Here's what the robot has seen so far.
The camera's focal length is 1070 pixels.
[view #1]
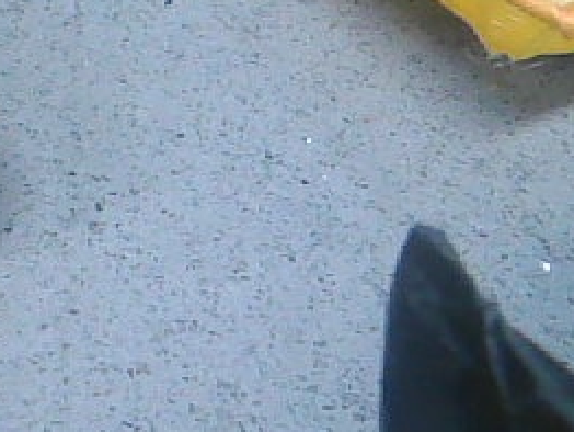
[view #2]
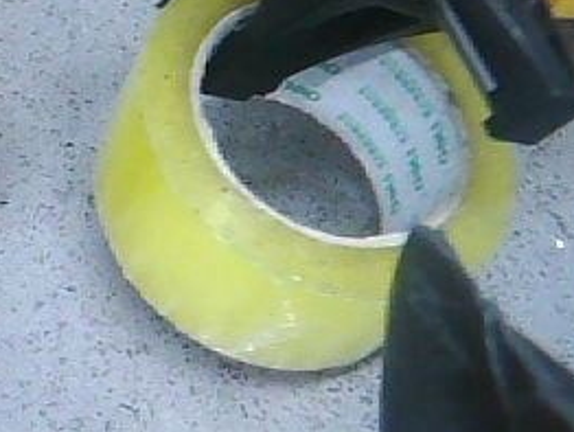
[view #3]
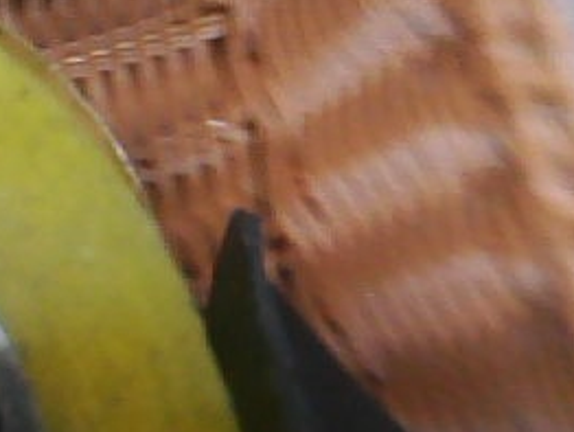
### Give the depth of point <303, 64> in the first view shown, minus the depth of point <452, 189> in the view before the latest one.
12.3 cm

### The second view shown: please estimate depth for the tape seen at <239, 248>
27.6 cm

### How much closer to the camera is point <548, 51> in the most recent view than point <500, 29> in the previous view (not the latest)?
9.0 cm

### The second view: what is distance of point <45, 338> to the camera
31.9 cm

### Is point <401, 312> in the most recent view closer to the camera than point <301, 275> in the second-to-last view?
yes

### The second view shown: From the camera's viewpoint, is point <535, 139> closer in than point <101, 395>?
yes

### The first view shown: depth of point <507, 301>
37.9 cm

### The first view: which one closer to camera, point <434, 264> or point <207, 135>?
point <434, 264>

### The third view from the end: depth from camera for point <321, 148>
40.9 cm

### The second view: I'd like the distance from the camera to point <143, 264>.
29.9 cm

